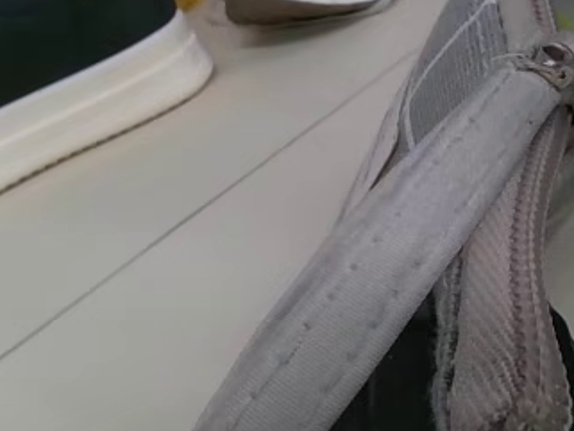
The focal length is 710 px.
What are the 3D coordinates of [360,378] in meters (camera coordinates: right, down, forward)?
(0.007, 0.015, 0.062)

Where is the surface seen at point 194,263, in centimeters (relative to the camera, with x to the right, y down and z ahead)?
(-3.2, 1.7, 25.5)

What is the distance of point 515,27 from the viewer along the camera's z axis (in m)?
0.086

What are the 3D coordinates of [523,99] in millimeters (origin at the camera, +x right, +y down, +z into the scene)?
(25, -12, 71)

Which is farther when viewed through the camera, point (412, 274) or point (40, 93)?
point (40, 93)

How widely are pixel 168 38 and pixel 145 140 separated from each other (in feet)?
0.199

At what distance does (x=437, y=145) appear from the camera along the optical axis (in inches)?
2.75

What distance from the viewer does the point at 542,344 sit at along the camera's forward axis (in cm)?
5.8

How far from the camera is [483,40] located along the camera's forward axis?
0.312 ft

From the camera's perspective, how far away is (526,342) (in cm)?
5.9

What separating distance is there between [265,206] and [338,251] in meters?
0.207

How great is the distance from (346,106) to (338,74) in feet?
0.142

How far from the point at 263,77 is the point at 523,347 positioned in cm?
34.7

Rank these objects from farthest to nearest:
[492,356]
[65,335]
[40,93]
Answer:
[40,93] → [65,335] → [492,356]

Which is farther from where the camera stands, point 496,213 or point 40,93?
point 40,93

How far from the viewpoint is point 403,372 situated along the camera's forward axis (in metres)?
0.065

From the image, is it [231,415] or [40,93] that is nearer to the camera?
[231,415]

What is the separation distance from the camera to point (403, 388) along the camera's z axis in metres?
0.063

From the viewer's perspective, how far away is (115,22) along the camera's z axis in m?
0.372

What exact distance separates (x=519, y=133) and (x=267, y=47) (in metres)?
0.380

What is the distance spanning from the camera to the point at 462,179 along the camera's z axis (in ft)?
0.218

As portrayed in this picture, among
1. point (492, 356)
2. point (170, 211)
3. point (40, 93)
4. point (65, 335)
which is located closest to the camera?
point (492, 356)
